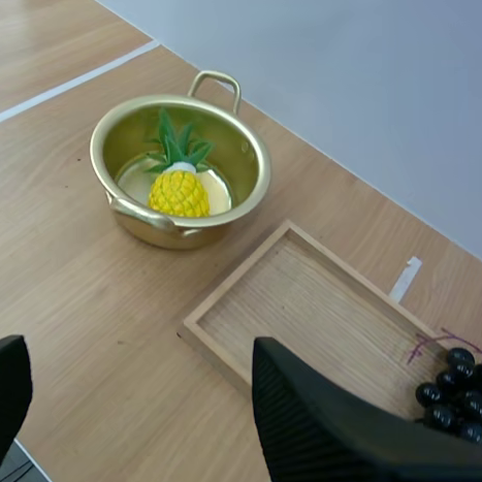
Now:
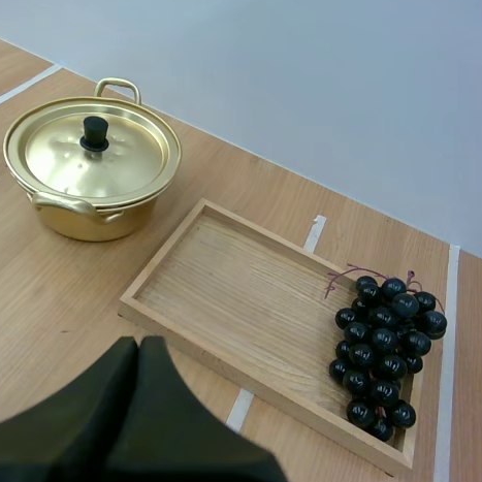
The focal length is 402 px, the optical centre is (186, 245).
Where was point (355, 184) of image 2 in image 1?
[465, 229]
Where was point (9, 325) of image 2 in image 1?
[67, 325]
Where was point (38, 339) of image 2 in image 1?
[93, 345]
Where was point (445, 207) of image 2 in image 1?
out of view
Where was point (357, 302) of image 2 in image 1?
[444, 375]
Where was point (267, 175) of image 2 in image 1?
[363, 200]
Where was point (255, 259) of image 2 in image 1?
[334, 299]
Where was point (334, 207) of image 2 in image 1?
[434, 251]
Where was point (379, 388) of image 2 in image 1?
out of view
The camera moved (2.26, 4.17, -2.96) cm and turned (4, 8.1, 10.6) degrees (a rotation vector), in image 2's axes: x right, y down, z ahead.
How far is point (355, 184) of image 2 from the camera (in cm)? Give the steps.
Same point in image 1: (465, 229)
Lens distortion: small
Without the rotation = (465, 229) rotated by (-4, -8.1, -10.6) degrees = (383, 215)
Disparity in y = 215 - 184 = 31 px
Pixels from centre = 215 - 245 = -30 px
Depth = (focal length * move down - pixels from centre * move ahead) / disparity = (402 * 4.17 - (-30) * (-2.96)) / 31 = (1676.34 - 88.8) / 31 = 1587.54 / 31 = 51.2 cm
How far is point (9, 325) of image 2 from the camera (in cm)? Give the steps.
Same point in image 1: (67, 325)
Lens distortion: small
Without the rotation = (67, 325) rotated by (-4, -8.1, -10.6) degrees = (20, 387)
Disparity in y = 387 - 325 = 62 px
Pixels from centre = 387 - 245 = 142 px
Depth = (focal length * move down - pixels from centre * move ahead) / disparity = (402 * 4.17 - 142 * (-2.96)) / 62 = (1676.34 - (-420.32)) / 62 = 2096.66 / 62 = 33.8 cm
